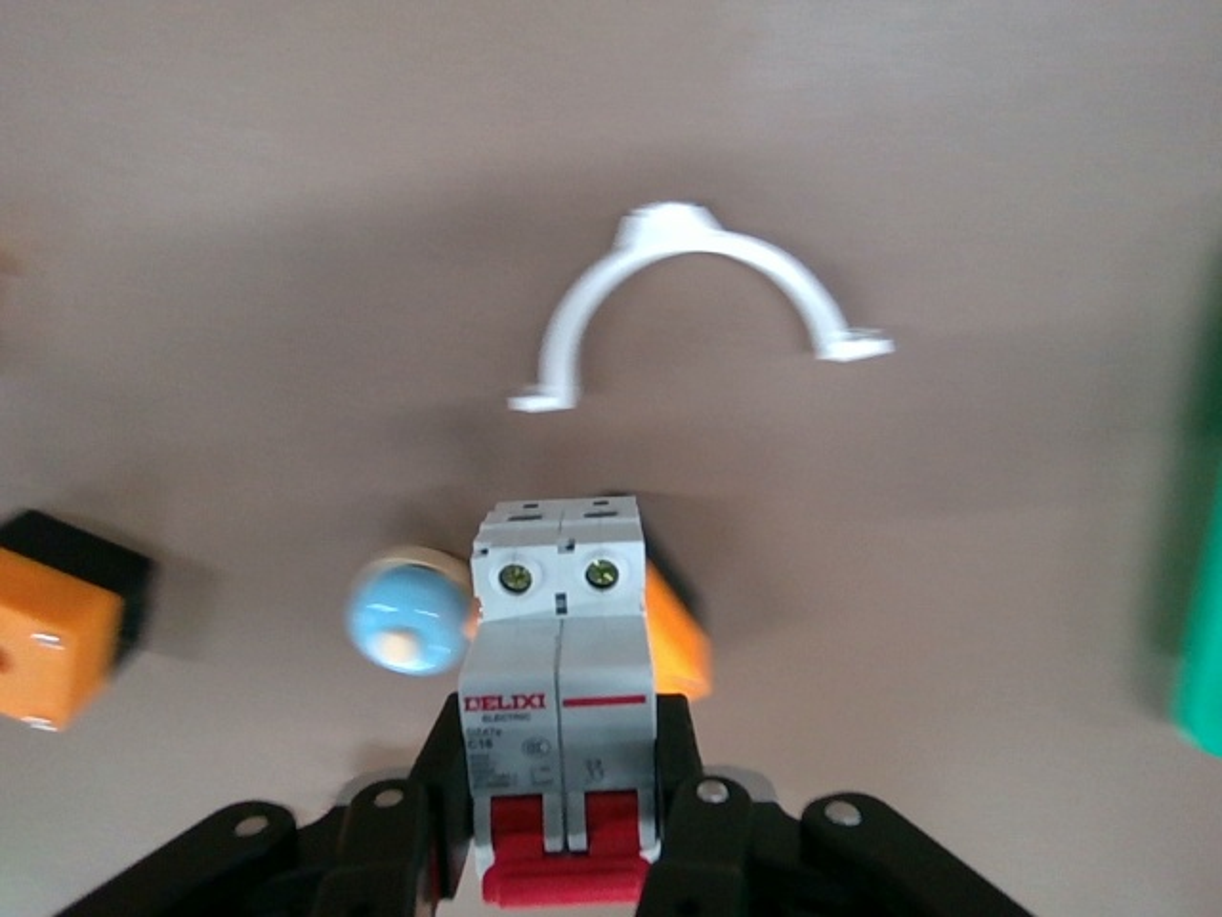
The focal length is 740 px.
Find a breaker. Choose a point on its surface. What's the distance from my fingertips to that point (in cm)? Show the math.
Where the fingertips would meet: at (566, 730), depth: about 16.4 cm
Breaker: at (558, 698), depth: about 13.7 cm
Forward = object depth - fingertip depth = 13.7 - 16.4 = -2.7 cm
Right of the fingertips: about 0.0 cm
Down from the fingertips: about -1.6 cm
Straight-line distance = sqrt(forward^2 + right^2 + down^2) = sqrt((-2.7)^2 + 0.0^2 + (-1.6)^2) = 3.1 cm
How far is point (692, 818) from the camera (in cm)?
10.9
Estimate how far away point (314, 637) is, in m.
0.414
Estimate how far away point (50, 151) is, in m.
0.315
